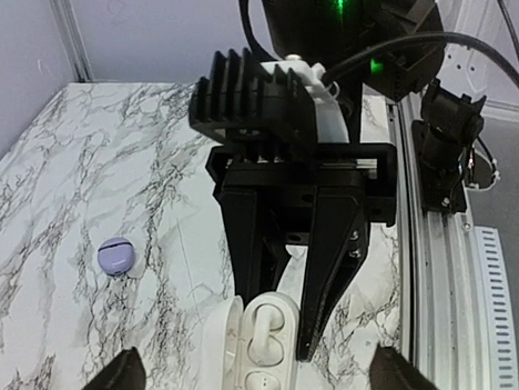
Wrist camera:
(1) Distance-wise, which is closer to the fingertips: the lid at (221, 328) or the lilac earbud at (115, 256)?
Solution: the lid
